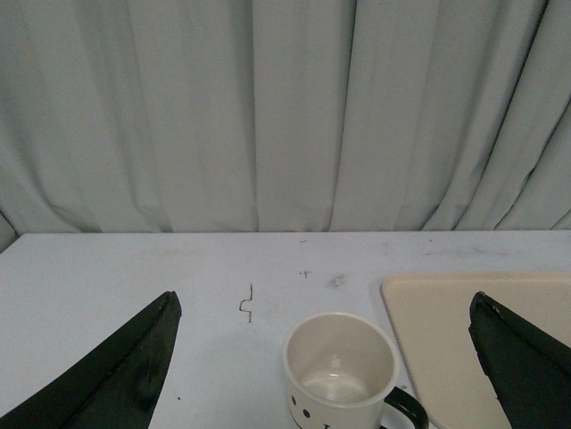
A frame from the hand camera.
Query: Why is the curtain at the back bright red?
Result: The curtain isn't red; it's a pale grey or off-white.
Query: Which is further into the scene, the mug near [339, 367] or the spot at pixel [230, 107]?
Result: The spot at pixel [230, 107]
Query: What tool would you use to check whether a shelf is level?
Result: A spirit level.
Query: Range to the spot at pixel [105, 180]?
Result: About 524 millimeters
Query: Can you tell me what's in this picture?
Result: A white mug with a black handle sits on a white surface beside a beige board or tray, with a pale curtain behind and two dark gripper fingers reaching in from the sides.
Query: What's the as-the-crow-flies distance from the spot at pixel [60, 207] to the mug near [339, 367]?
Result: About 498 millimeters
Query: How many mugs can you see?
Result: There is one mug.
